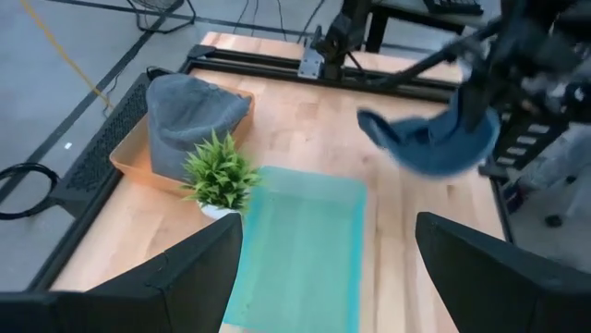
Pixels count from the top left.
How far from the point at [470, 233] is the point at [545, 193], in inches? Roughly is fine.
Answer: 80 inches
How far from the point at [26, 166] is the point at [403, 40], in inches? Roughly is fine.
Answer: 104 inches
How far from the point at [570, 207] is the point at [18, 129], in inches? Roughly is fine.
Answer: 123 inches
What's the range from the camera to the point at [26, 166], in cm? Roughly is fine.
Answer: 132 centimeters
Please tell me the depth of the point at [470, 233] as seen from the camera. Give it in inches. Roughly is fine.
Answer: 3 inches
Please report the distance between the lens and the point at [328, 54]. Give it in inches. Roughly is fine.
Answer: 28 inches
